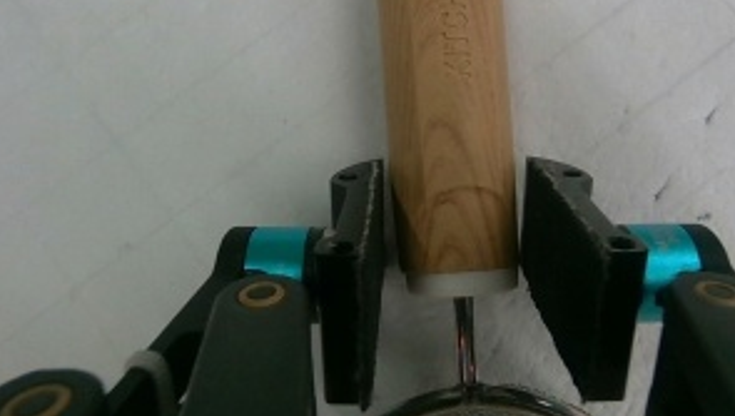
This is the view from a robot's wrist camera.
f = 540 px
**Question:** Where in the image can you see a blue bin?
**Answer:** I can't see the blue bin here.

